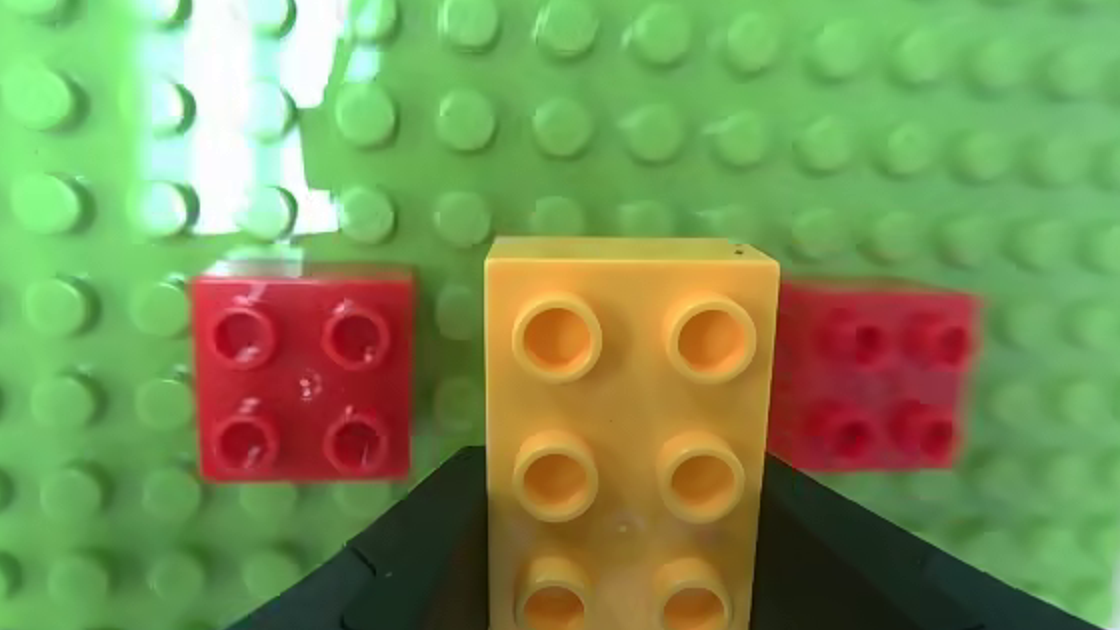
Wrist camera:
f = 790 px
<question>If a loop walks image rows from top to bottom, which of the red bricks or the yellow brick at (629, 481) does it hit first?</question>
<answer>The red bricks.</answer>
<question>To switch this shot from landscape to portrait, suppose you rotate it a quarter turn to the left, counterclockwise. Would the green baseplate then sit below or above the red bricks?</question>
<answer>Above.</answer>
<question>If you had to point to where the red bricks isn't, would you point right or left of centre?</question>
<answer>Right.</answer>
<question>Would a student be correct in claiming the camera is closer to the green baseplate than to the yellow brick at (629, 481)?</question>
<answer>No.</answer>
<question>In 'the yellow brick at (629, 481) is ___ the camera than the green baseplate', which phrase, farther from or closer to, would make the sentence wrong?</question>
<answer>Farther from.</answer>
